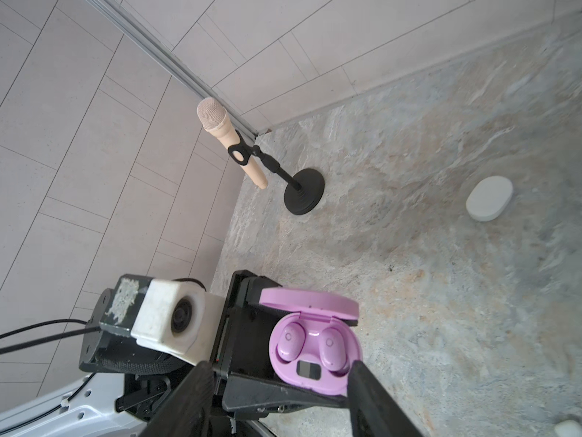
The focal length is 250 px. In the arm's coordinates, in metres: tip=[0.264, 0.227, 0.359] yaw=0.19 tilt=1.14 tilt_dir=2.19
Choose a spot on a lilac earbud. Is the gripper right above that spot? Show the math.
Lilac earbud: pixel (291, 341)
Spot straight below the gripper: (456, 379)
Gap right in the image ≈ -0.026 m
Gap up in the image ≈ 0.016 m
Image right, in the arm's axes = (cos(yaw), sin(yaw)) = (cos(0.19), sin(0.19)) = (0.982, 0.189)
Image up, in the arm's axes = (-sin(yaw), cos(yaw)) = (-0.189, 0.982)
Move = gap right × image right + gap up × image up = -0.026 × (0.982, 0.189) + 0.016 × (-0.189, 0.982) = (-0.029, 0.011) m
New position = tip + move = (0.264, 0.227) + (-0.029, 0.011) = (0.235, 0.238) m
Length of the move = √((-0.029)² + 0.011²) = 0.031 m
Lined up (within 0.02 m)? 0.031 ≥ 0.02, so no
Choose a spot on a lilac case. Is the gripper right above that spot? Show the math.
Lilac case: pixel (320, 309)
Spot straight below the gripper: (456, 379)
Gap right in the image ≈ -0.001 m
Gap up in the image ≈ 0.029 m
Image right, in the arm's axes = (cos(yaw), sin(yaw)) = (cos(0.19), sin(0.19)) = (0.982, 0.189)
Image up, in the arm's axes = (-sin(yaw), cos(yaw)) = (-0.189, 0.982)
Move = gap right × image right + gap up × image up = -0.001 × (0.982, 0.189) + 0.029 × (-0.189, 0.982) = (-0.006, 0.028) m
New position = tip + move = (0.264, 0.227) + (-0.006, 0.028) = (0.258, 0.255) m
Length of the move = √((-0.006)² + 0.028²) = 0.029 m
Lined up (within 0.02 m)? 0.029 ≥ 0.02, so no
